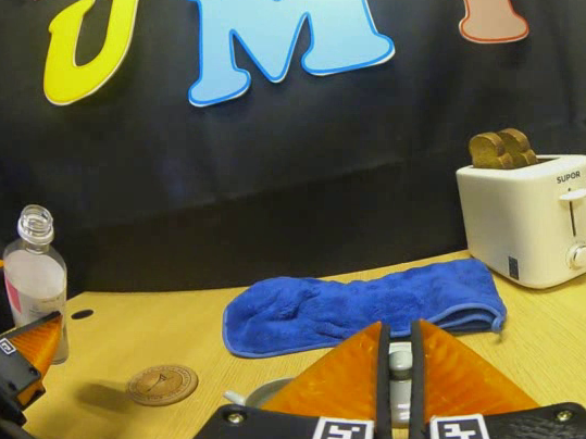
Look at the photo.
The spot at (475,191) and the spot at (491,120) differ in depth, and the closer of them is the spot at (475,191).
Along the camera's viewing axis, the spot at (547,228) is 28.0 cm out.
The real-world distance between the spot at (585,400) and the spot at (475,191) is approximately 33.5 cm.
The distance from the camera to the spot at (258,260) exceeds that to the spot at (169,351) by 20.4 cm.
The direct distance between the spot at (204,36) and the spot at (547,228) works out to 61.9 cm.
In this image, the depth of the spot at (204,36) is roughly 53.0 cm.
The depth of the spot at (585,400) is 13.5 cm.
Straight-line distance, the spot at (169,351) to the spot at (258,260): 25.3 cm.
